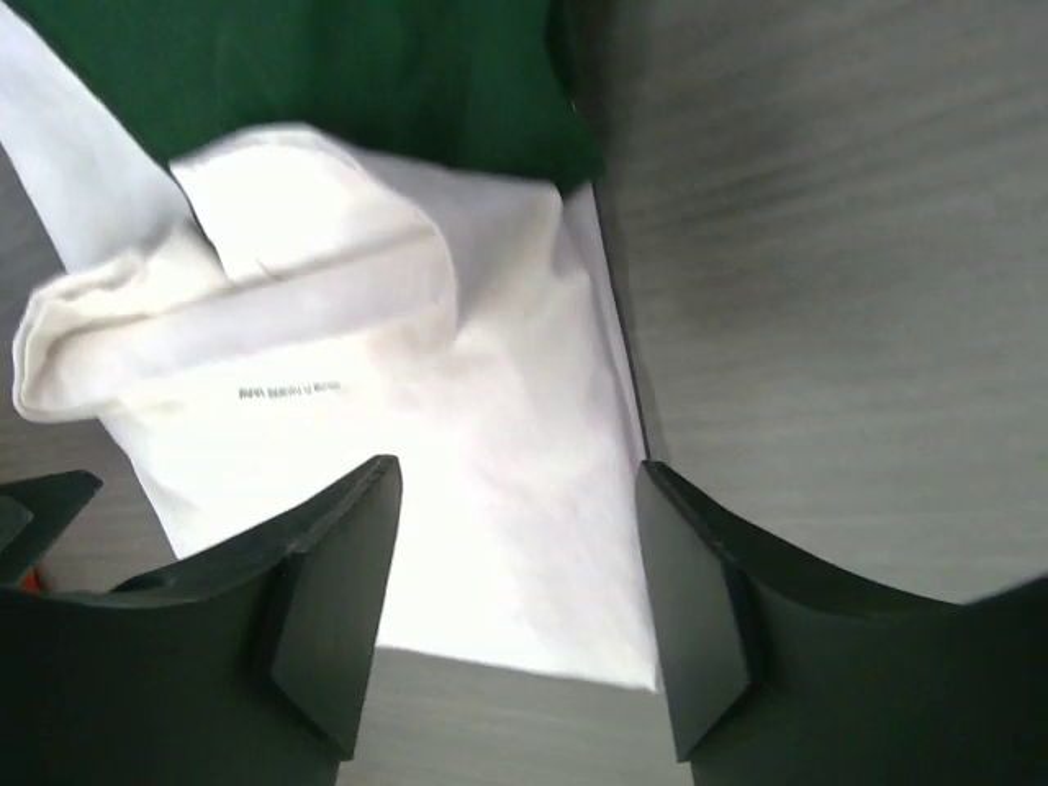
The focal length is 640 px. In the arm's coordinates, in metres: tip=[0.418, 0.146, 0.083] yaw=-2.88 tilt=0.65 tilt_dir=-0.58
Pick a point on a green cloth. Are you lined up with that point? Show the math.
Green cloth: pixel (452, 82)
Going straight down, the gripper lands at: (605, 383)
Gap right in the image ≈ -0.046 m
Gap up in the image ≈ 0.085 m
Image right, in the arm's axes = (cos(yaw), sin(yaw)) = (cos(-2.88), sin(-2.88)) = (-0.966, -0.259)
Image up, in the arm's axes = (-sin(yaw), cos(yaw)) = (0.259, -0.966)
Move = gap right × image right + gap up × image up = -0.046 × (-0.966, -0.259) + 0.085 × (0.259, -0.966) = (0.066, -0.070) m
Target = tip + move = (0.418, 0.146) + (0.066, -0.070) = (0.484, 0.076) m
Length of the move = √(0.066² + (-0.070)²) = 0.096 m
Lined up (within 0.02 m)? 0.096 ≥ 0.02, so no
